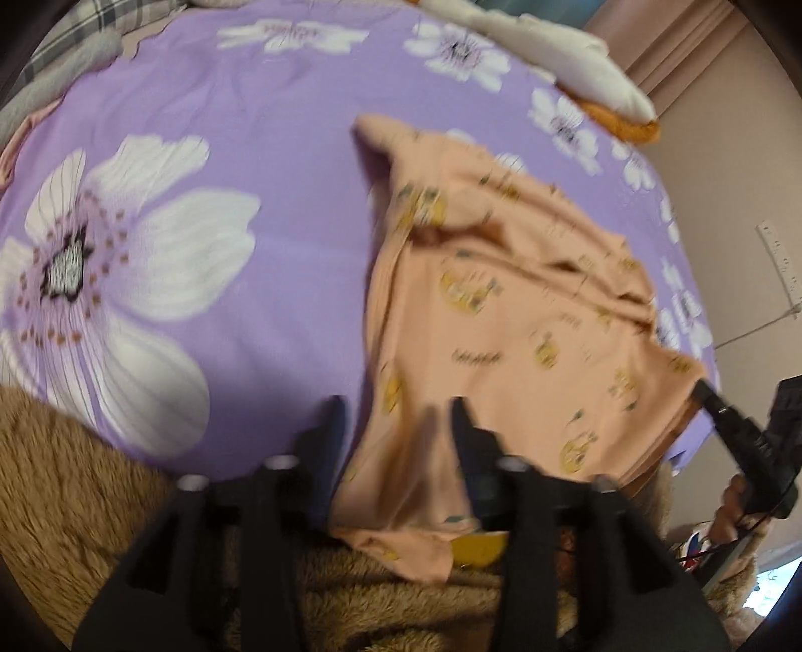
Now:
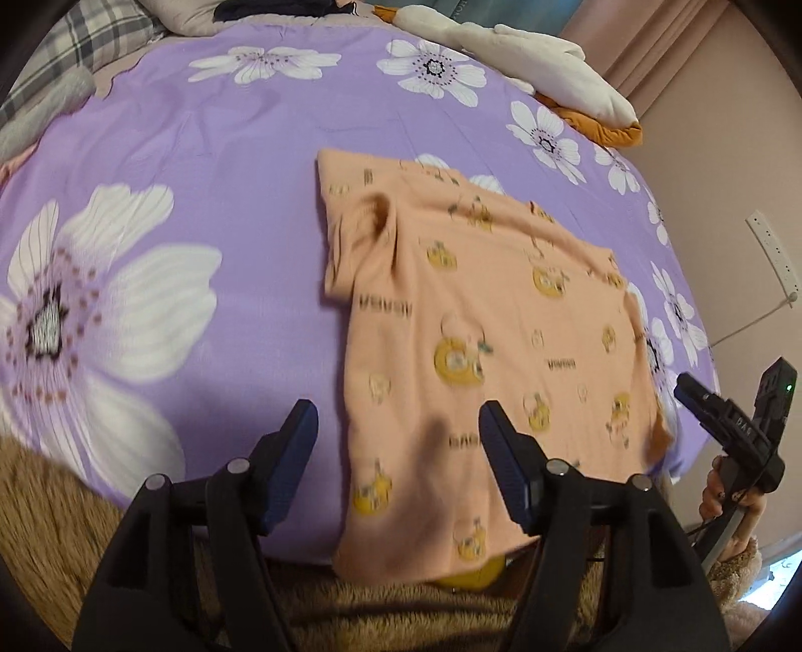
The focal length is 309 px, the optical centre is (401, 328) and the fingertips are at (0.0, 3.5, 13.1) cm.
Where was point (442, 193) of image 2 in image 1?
[475, 165]
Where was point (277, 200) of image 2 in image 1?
[317, 156]
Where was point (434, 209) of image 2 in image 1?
[466, 179]
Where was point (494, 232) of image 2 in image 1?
[520, 208]
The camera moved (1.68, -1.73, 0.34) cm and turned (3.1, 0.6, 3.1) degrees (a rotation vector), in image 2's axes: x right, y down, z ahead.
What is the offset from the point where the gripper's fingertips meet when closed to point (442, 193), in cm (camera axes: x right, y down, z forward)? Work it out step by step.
Match in image 1: (475, 165)
Lens distortion: too large to triangulate
Depth ≈ 22.7 cm
Right of the camera ≈ 3.3 cm
Down from the camera ≈ -10.7 cm
Offset = (right, down, depth) - fingertips = (3.3, -10.7, 22.7) - (0.0, 3.5, 13.1) = (3.3, -14.2, 9.6) cm
Would the fingertips close on that exact spot? no
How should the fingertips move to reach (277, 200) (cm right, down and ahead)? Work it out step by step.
Match in image 1: (317, 156)
Lens distortion: large, but it mostly cancels out here
Without the rotation = (317, 156) rotated by (-3.1, -0.6, -3.1) degrees = (307, 181)
Disparity in x = 307 - 277 = 30 px
Pixels from centre = 307 - 401 = -94 px
Depth = (focal length * move right - pixels from centre * move ahead) / disparity = (309 * 1.68 - (-94) * 0.34) / 30 = (519.12 - (-31.96)) / 30 = 551.08 / 30 = 18.4 cm
Right of the camera ≈ -8.4 cm
Down from the camera ≈ -8.6 cm
Offset = (right, down, depth) - fingertips = (-8.4, -8.6, 18.4) - (0.0, 3.5, 13.1) = (-8.4, -12.1, 5.3) cm
Would the fingertips close on that exact spot? no
